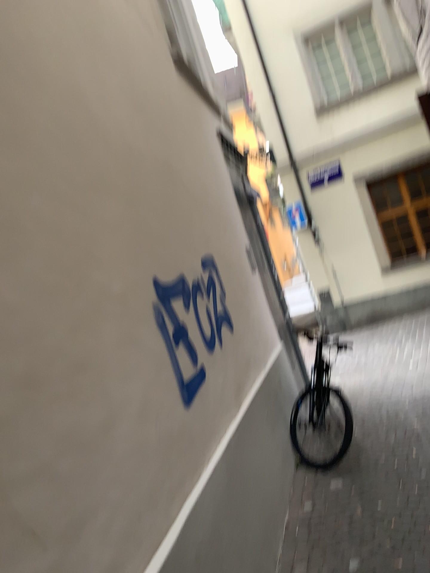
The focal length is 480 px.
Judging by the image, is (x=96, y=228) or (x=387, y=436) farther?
(x=387, y=436)

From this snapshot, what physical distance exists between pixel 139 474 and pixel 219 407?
1.10 m

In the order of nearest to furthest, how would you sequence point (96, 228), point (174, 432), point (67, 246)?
point (67, 246) < point (96, 228) < point (174, 432)

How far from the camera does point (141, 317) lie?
1.95m

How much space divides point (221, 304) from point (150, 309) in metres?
1.37

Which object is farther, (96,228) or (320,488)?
(320,488)

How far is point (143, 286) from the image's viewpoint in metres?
2.07

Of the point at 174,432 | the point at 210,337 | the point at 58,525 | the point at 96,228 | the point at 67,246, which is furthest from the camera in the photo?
the point at 210,337

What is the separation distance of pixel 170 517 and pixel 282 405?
265 centimetres

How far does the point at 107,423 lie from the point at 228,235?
2945mm

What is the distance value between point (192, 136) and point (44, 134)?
2.57 metres

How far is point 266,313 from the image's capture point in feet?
16.0

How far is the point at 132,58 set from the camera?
2953mm

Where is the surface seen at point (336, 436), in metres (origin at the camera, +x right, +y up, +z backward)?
(1.05, -1.32, -4.19)

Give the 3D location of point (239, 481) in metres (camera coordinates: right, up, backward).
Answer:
(0.12, -0.99, -2.42)

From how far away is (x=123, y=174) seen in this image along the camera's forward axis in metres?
2.22

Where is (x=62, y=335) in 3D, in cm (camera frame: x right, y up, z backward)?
(-44, -15, -138)

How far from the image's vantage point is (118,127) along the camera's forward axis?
2.34m

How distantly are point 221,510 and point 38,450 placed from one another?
1.18m

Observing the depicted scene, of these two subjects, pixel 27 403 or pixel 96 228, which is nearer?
pixel 27 403

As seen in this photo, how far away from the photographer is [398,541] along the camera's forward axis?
2.53 meters

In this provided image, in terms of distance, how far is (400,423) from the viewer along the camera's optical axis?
4.24 meters

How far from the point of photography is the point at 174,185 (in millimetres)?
3084
